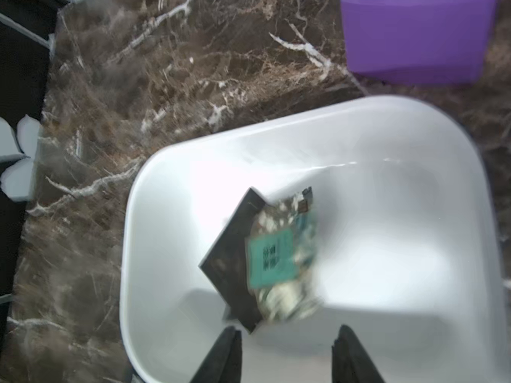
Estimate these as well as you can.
how far forward must the claw go to be level with the teal tea bag at (280, 259)
Reply in plain English. The forward distance from the fingertips along the tool axis to the teal tea bag at (280, 259) is 90 millimeters.
pointing line of jaws within 40 millimeters of the box at (396, 231) No.
By how much, and which way, is the teal tea bag at (280, 259) off to the side of the gripper? Reply in plain English. The side offset from the fingertips to the teal tea bag at (280, 259) works out to 4 millimeters to the left.
